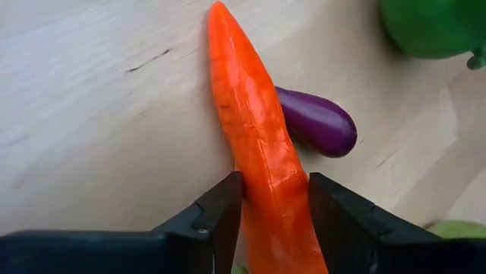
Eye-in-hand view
Query: Is the small purple eggplant on the left or right of the gripper as seen in the photo?
Result: Right.
Query: How far do I shift left or right to line up with the orange carrot?
Result: Left by 0.005 m.
Query: The small purple eggplant: how far in front of the fingers, along the direction the hand points?
Result: 0.028 m.
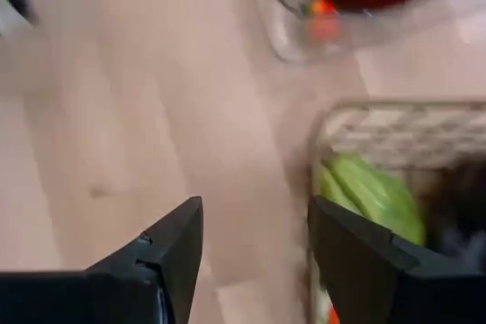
Query: Is the big green pepper at (373,193) on the left or right of the gripper as seen in the photo?
Result: Right.
Query: The big green pepper at (373,193): how far in front of the fingers, along the direction the hand points?
Result: 0.091 m.
